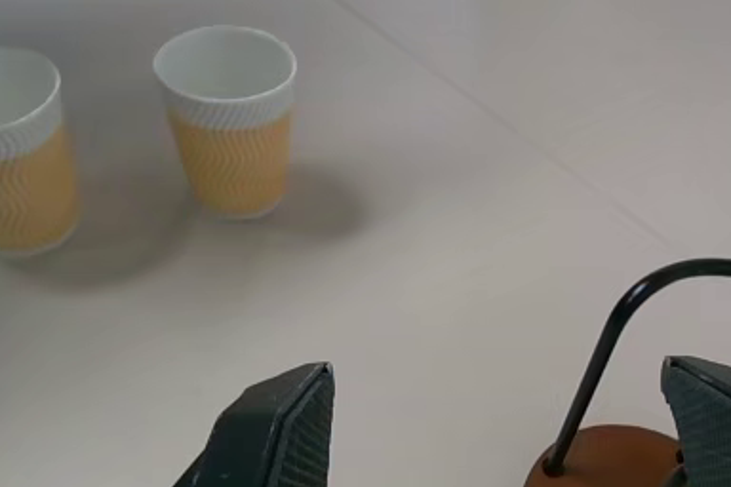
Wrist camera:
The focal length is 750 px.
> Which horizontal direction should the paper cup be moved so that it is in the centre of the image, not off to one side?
right
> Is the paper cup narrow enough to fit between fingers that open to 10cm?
Yep
